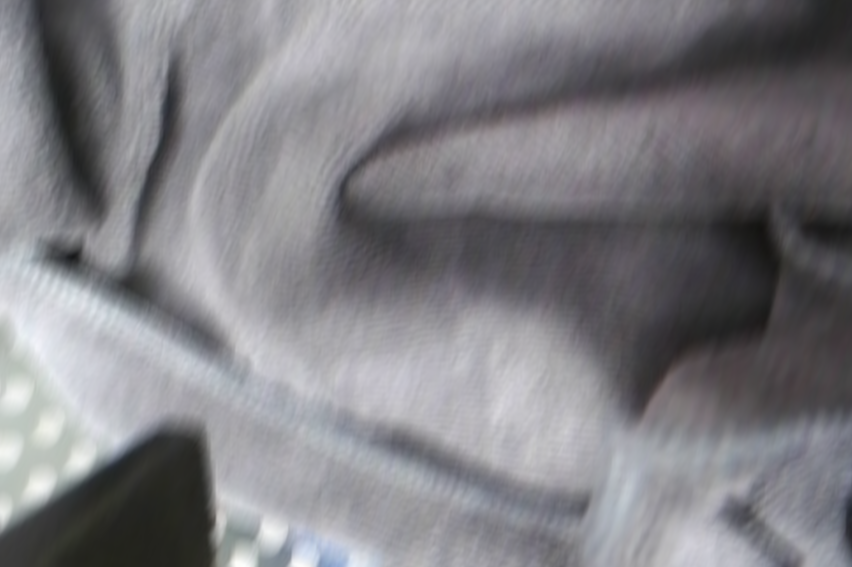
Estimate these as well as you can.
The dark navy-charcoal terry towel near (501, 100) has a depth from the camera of 15.1 cm.
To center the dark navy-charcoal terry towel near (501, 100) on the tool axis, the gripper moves 0.4 cm to the left and 4.4 cm up.
